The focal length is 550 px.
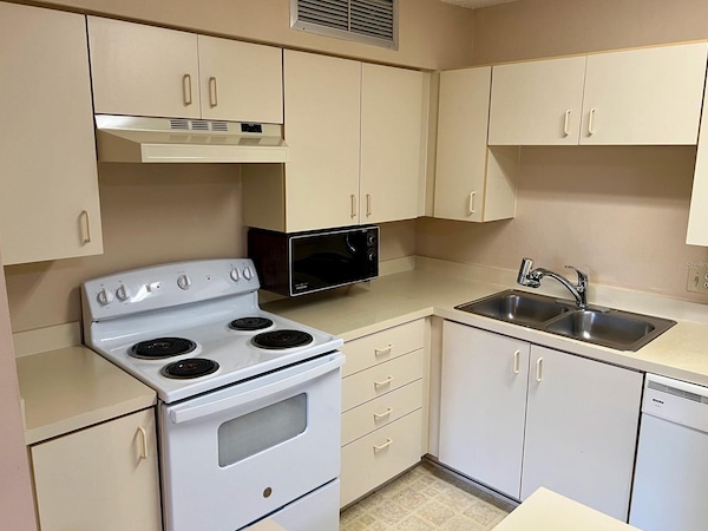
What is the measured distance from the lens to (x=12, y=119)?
1.58 m

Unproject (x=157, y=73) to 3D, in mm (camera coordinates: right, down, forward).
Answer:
(-657, -642, 1848)

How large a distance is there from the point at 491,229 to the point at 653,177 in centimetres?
85

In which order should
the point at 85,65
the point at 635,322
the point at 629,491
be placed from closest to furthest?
the point at 85,65, the point at 629,491, the point at 635,322

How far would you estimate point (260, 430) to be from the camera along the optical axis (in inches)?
76.6

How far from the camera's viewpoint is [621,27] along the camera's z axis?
2.49 m

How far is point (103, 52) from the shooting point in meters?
1.72

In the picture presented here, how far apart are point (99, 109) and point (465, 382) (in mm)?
1869

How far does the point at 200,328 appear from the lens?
7.45 ft

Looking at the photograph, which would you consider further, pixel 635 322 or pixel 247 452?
pixel 635 322

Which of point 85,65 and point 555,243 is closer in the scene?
point 85,65

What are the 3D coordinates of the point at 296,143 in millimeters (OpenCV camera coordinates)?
(-234, -499, 2256)

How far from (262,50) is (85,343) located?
1.29 meters

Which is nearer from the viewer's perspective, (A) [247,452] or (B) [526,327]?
(A) [247,452]

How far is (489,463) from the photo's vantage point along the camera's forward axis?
2542mm

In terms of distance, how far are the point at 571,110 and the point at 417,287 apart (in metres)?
1.16

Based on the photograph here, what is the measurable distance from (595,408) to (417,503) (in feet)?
3.14

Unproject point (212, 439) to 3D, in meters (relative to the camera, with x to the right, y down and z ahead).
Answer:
(-0.46, 0.56, 1.79)

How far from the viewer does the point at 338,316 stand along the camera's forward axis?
8.06 feet

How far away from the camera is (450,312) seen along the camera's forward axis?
2.56 metres

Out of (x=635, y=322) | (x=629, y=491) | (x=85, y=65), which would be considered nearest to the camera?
(x=85, y=65)

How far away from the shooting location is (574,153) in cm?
269

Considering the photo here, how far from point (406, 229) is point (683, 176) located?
147 centimetres
